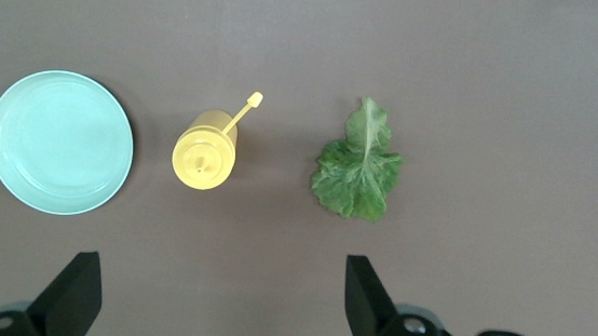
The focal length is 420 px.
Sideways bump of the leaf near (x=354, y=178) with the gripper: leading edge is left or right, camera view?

right

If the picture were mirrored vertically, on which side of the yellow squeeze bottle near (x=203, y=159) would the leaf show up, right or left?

right

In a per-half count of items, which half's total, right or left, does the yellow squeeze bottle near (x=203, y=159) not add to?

right

